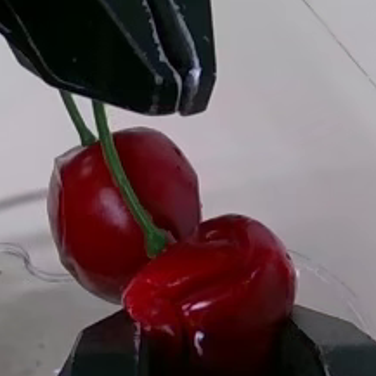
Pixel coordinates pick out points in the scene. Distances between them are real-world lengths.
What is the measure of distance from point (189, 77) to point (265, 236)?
23 mm

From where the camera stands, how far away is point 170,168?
0.315 ft

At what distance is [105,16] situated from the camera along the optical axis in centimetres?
8.5

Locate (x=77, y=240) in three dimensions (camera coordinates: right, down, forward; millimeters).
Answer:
(-16, 8, 99)

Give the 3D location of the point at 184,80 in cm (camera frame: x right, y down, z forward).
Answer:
(-0.1, -1.4, 9.0)

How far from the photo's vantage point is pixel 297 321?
8.5 cm

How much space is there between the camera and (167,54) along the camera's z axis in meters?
0.088

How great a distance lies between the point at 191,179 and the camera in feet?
0.327

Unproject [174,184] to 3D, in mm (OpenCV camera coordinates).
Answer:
(-2, 0, 96)

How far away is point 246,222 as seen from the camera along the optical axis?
0.299 ft

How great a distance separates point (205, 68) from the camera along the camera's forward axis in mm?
89

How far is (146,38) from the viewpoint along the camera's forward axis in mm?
86

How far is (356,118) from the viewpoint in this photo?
0.374 meters
